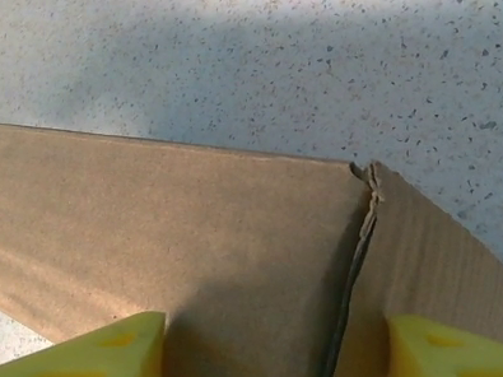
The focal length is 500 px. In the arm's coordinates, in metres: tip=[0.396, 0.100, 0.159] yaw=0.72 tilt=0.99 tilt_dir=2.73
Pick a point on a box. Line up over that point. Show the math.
Box: pixel (276, 261)
Where the gripper would land: (279, 340)
Error right in the picture ≈ 0.004 m
Error up in the picture ≈ 0.014 m
Picture right, in the arm's axes = (cos(yaw), sin(yaw)) = (cos(0.72), sin(0.72)) = (0.752, 0.659)
Picture up, in the arm's axes = (-sin(yaw), cos(yaw)) = (-0.659, 0.752)
Move = error right × picture right + error up × picture up = 0.004 × (0.752, 0.659) + 0.014 × (-0.659, 0.752) = (-0.006, 0.013) m
Goal = tip + move = (0.396, 0.100) + (-0.006, 0.013) = (0.390, 0.113) m
Distance to move = √((-0.006)² + 0.013²) = 0.014 m
Lined up to begin with (within 0.02 m)? 0.014 < 0.02, so yes
